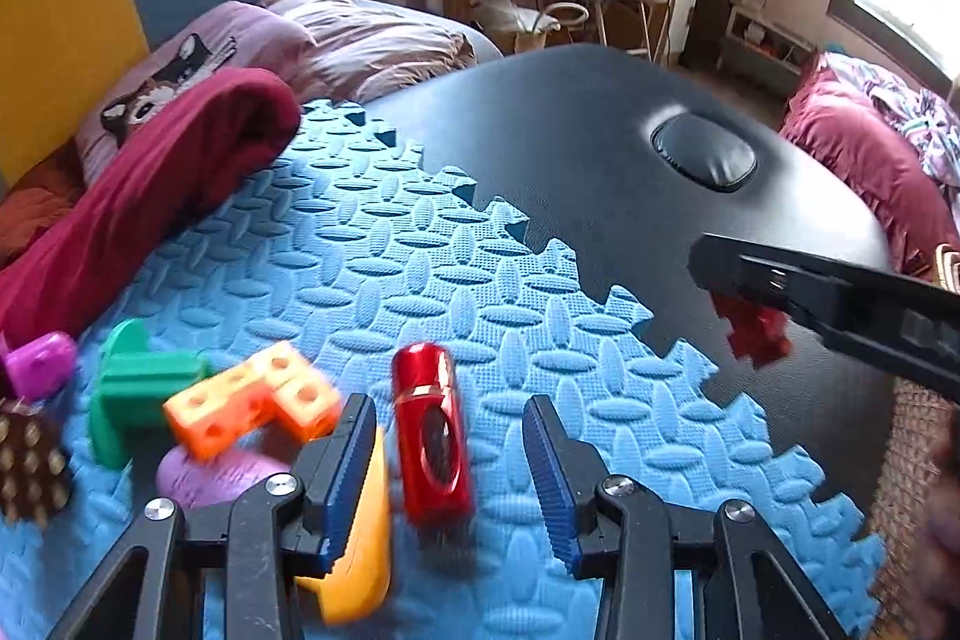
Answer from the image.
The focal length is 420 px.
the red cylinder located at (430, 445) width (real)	2.5 cm.
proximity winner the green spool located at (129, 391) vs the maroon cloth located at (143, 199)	The green spool.
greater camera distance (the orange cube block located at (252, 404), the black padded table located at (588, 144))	The black padded table.
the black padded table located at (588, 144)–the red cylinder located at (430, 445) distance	27.9 cm.
